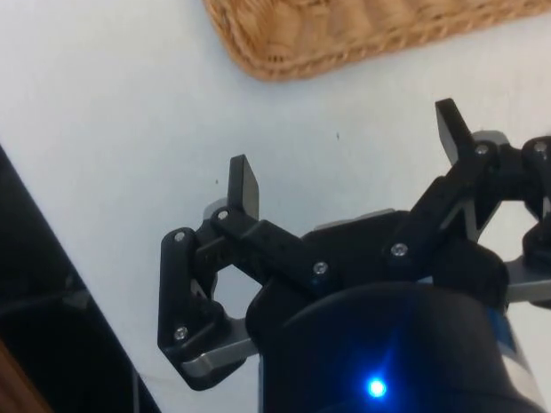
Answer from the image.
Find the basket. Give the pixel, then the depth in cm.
347,30, 34.0 cm
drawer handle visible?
no
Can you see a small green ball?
no
